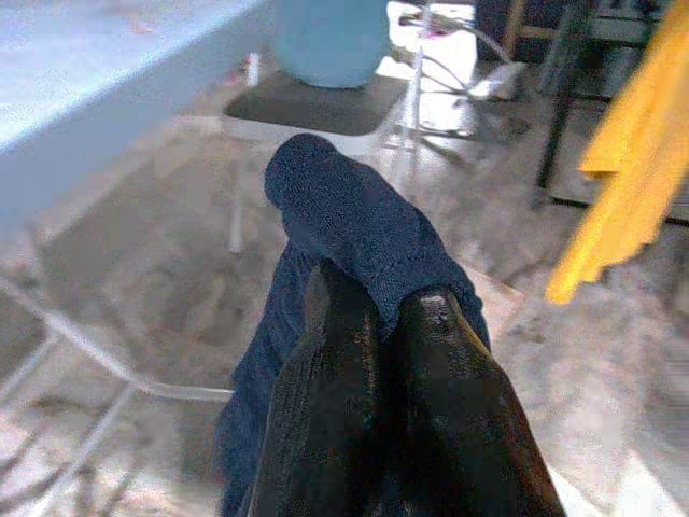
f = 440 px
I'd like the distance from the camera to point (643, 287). roughly 1070 mm
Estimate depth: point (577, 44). roughly 1106 mm
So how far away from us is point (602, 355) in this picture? roughly 941 mm
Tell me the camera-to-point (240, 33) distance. roughly 422 mm
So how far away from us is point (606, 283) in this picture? roughly 1076 mm
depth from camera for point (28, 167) roughly 254 mm
